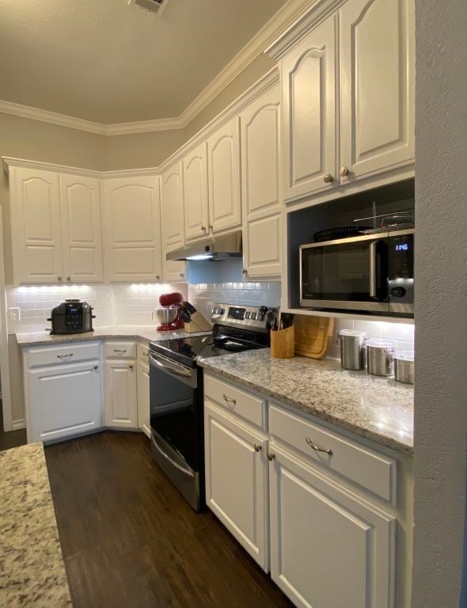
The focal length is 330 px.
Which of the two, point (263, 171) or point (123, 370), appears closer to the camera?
point (263, 171)

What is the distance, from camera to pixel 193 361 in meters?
1.88

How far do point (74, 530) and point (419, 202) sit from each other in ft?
7.61

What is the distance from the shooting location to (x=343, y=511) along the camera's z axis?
109 centimetres

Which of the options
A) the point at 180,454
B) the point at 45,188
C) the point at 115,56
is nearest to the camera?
the point at 180,454

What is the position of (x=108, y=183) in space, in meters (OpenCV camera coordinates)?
(-1.25, -1.21, 3.26)

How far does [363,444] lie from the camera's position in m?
1.01

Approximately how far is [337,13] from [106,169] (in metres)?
2.95

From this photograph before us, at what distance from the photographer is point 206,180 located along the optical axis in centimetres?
242

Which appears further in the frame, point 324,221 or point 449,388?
point 324,221

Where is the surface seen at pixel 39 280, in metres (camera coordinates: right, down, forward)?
(-1.82, -0.22, 3.05)

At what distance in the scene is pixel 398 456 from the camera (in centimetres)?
92

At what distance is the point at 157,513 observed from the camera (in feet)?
6.53

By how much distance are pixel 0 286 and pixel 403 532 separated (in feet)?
11.5

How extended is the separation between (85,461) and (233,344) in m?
1.55

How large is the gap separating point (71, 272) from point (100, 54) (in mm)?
1836

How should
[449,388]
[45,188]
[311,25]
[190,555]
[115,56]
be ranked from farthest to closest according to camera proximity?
[45,188] → [115,56] → [190,555] → [311,25] → [449,388]

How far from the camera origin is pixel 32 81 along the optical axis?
2.76 m

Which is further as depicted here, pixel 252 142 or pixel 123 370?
pixel 123 370

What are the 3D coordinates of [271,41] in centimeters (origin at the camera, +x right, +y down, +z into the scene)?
(26, -183, 227)

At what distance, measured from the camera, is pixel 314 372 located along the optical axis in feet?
5.19

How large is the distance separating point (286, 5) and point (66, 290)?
303cm

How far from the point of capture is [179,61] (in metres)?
2.57
